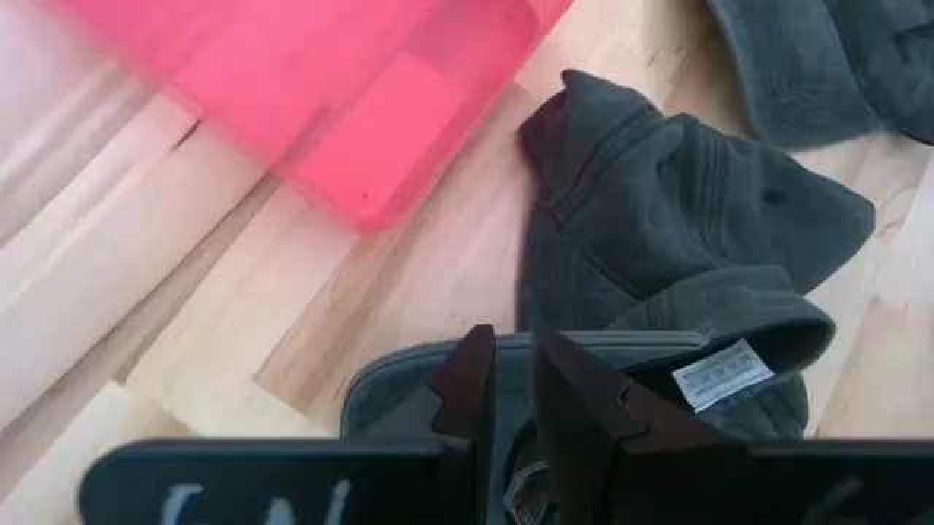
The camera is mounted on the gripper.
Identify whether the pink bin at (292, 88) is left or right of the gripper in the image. left
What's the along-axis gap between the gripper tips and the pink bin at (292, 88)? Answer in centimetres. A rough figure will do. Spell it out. fifteen centimetres
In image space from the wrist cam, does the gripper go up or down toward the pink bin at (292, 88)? up
